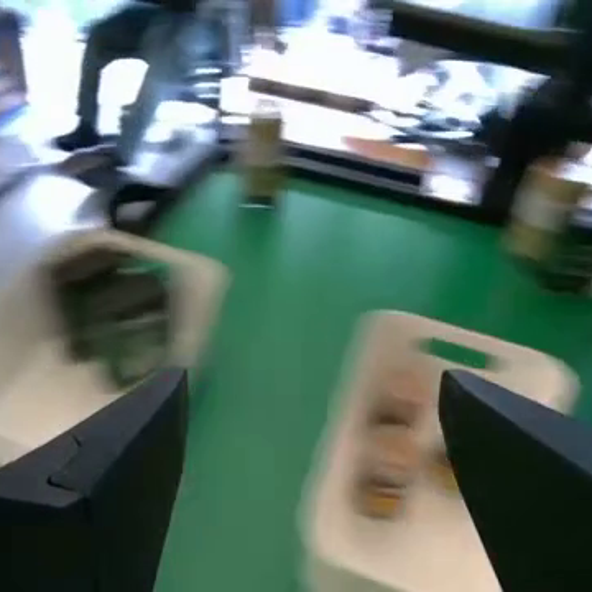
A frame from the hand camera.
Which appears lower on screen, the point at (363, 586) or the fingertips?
the point at (363, 586)
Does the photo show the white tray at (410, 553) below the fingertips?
yes
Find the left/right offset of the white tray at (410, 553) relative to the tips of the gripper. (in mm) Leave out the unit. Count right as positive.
89
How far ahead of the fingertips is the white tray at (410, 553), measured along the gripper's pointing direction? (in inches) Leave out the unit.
6.4
